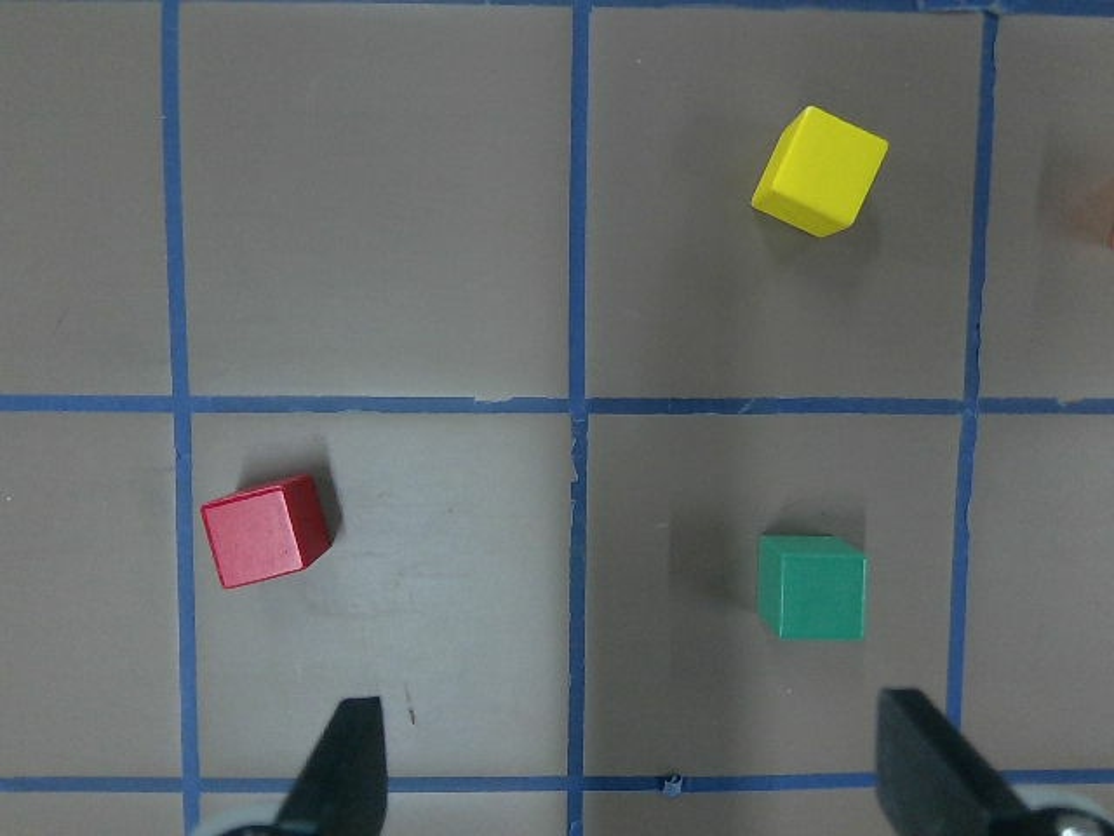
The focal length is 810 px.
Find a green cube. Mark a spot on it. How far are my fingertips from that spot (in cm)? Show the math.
Where the fingertips would meet: at (624, 711), depth ~ 16.0 cm
Green cube: at (810, 575), depth ~ 45.2 cm
Forward = object depth - fingertip depth = 45.2 - 16.0 = 29.2 cm
Right of the fingertips ~ 12.7 cm
Down from the fingertips ~ 2.9 cm
Straight-line distance = sqrt(forward**2 + right**2 + down**2) = sqrt(29.2**2 + 12.7**2 + 2.9**2) = 32.0 cm
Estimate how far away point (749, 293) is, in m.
0.49
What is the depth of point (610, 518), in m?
0.50
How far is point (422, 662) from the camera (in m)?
0.50
